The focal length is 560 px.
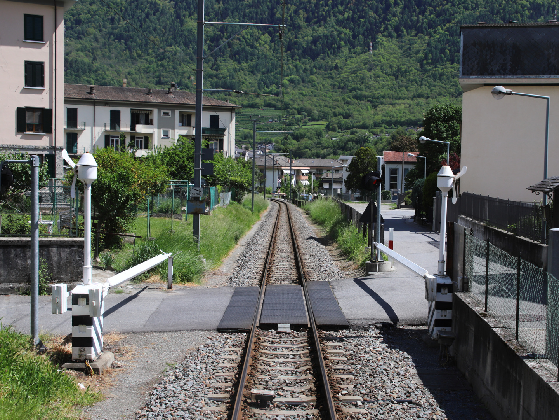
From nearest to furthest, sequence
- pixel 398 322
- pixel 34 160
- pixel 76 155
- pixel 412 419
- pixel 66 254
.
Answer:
pixel 412 419 → pixel 34 160 → pixel 398 322 → pixel 66 254 → pixel 76 155

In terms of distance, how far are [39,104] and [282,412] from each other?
3421 cm

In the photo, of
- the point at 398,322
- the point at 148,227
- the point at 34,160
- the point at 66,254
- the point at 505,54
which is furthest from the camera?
the point at 505,54

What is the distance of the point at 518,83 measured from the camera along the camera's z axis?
27931mm

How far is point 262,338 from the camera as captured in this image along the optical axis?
9.35 metres

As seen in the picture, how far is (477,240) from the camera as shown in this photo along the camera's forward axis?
27.6 ft

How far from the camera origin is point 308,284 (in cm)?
1466

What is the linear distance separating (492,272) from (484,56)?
2371 cm

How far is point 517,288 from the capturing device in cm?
674

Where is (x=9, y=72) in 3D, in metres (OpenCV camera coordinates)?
(-16.48, -8.36, 35.06)

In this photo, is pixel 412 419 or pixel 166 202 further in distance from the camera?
pixel 166 202

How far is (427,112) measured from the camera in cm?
7050

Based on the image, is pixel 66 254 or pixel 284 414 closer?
pixel 284 414

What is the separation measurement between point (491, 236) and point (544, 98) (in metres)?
5.27

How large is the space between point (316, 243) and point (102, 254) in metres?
12.4

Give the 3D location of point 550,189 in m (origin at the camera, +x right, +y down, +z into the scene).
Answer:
(7.34, -0.55, 14.63)

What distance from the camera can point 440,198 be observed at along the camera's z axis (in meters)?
29.7

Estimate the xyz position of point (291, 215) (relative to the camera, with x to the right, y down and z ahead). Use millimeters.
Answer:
(1100, 500, 49061)

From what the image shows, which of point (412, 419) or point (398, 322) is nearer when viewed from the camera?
point (412, 419)

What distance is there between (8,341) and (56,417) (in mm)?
2372

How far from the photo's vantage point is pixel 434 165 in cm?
6748

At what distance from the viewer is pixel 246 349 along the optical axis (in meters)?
8.68

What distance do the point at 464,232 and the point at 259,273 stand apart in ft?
29.4
